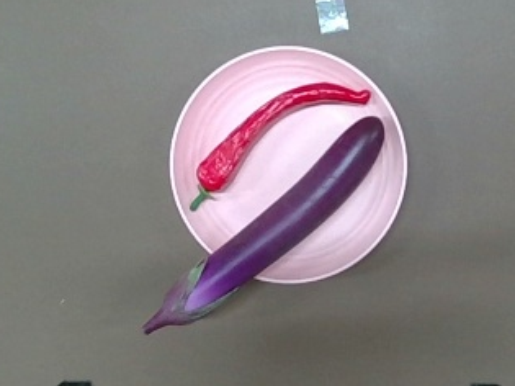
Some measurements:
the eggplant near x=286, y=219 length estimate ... 23.0 cm
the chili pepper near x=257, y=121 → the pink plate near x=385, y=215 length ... 13.1 cm
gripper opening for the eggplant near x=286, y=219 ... 3.5 cm
